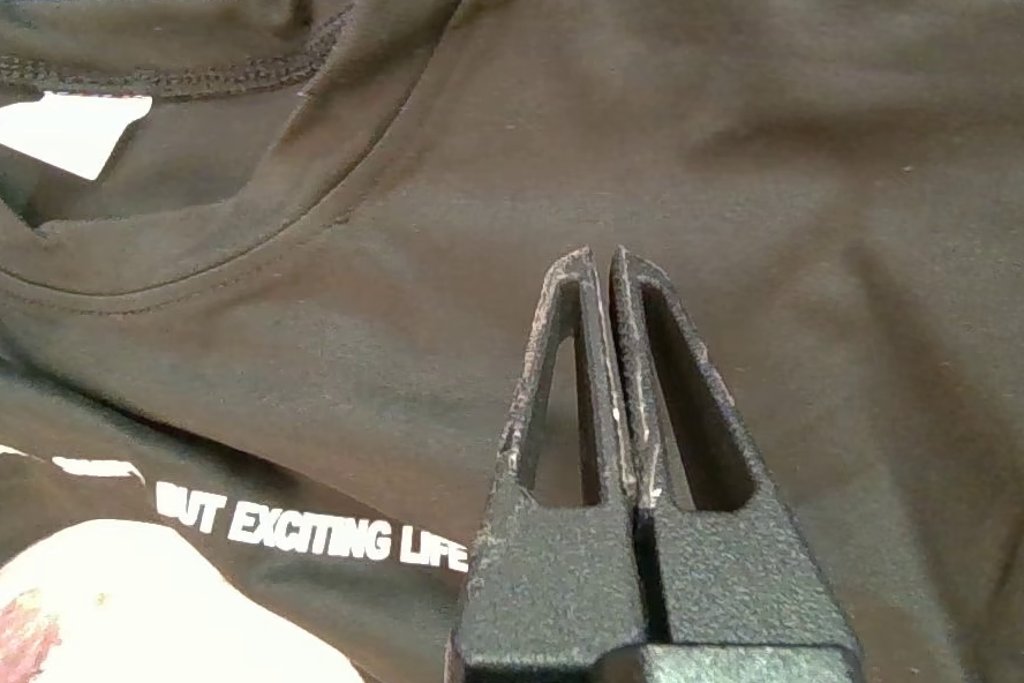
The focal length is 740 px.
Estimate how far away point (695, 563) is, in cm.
7.3
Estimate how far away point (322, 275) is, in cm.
15.7
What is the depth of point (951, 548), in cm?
13.8
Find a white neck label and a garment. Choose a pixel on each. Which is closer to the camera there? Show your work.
White neck label: at (61, 129), depth ≈ 17.4 cm
Garment: at (927, 156), depth ≈ 13.4 cm
Depths: 13.4 < 17.4
Answer: garment
